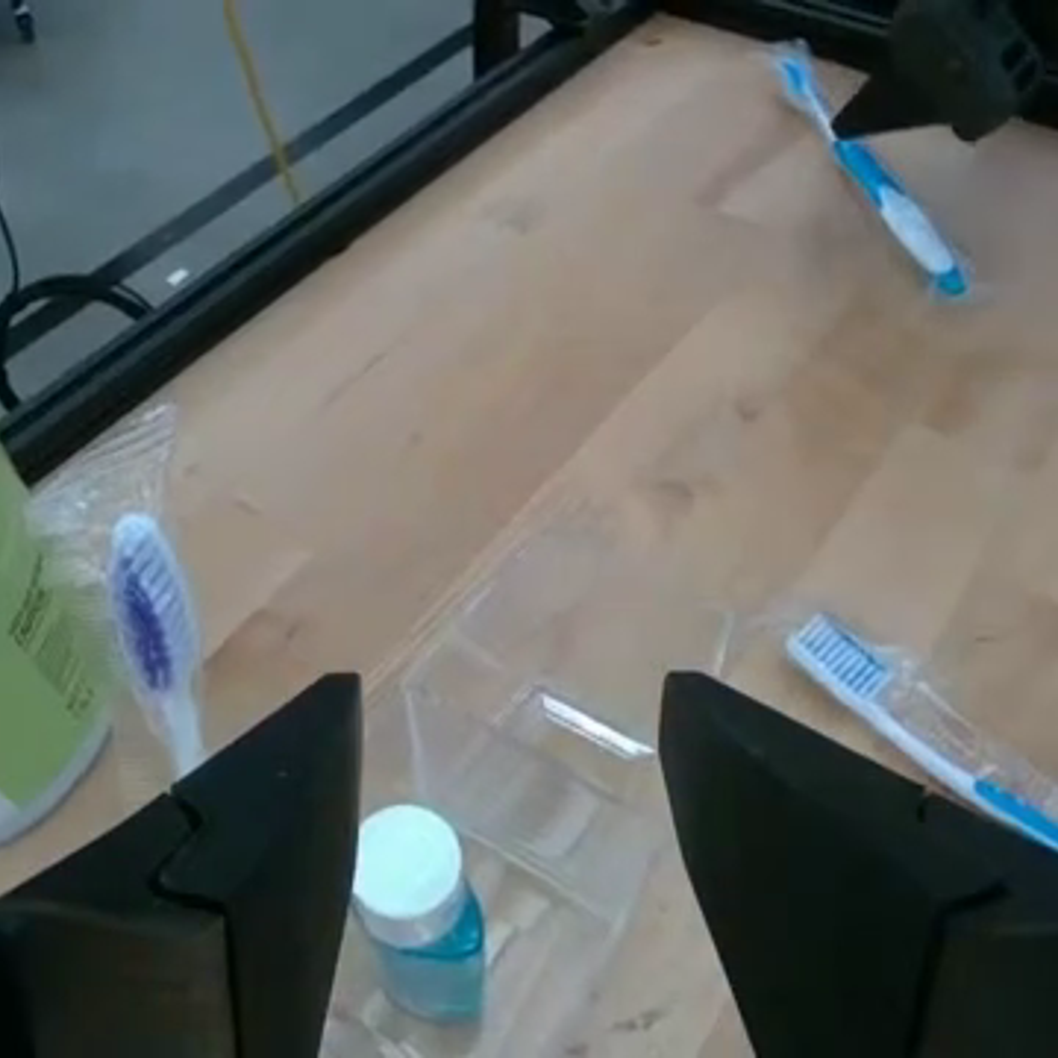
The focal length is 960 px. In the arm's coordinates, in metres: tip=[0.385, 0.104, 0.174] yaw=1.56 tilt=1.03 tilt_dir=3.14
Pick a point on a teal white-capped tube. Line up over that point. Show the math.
Teal white-capped tube: at (412, 886)
Where the gripper would land: (479, 983)
Error right in the picture ≈ -0.014 m
Error up in the picture ≈ 0.010 m
Picture right, in the arm's axes = (cos(yaw), sin(yaw)) = (cos(1.56), sin(1.56)) = (0.011, 1.000)
Picture up, in the arm's axes = (-sin(yaw), cos(yaw)) = (-1.000, 0.011)
Move = error right × picture right + error up × picture up = -0.014 × (0.011, 1.000) + 0.010 × (-1.000, 0.011) = (-0.010, -0.014) m
Goal = tip + move = (0.385, 0.104) + (-0.010, -0.014) = (0.375, 0.090) m
Distance to move = √((-0.010)² + (-0.014)²) = 0.017 m
Lined up to begin with (within 0.02 m)? 0.017 < 0.02, so yes
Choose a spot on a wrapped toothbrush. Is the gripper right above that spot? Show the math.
Wrapped toothbrush: at (151, 621)
Where the gripper would land: (479, 983)
Error right in the picture ≈ -0.056 m
Error up in the picture ≈ 0.035 m
Picture right, in the arm's axes = (cos(yaw), sin(yaw)) = (cos(1.56), sin(1.56)) = (0.011, 1.000)
Picture up, in the arm's axes = (-sin(yaw), cos(yaw)) = (-1.000, 0.011)
Move = error right × picture right + error up × picture up = -0.056 × (0.011, 1.000) + 0.035 × (-1.000, 0.011) = (-0.036, -0.056) m
Goal = tip + move = (0.385, 0.104) + (-0.036, -0.056) = (0.349, 0.048) m
Distance to move = √((-0.036)² + (-0.056)²) = 0.067 m
Lined up (within 0.02 m)? 0.067 ≥ 0.02, so no
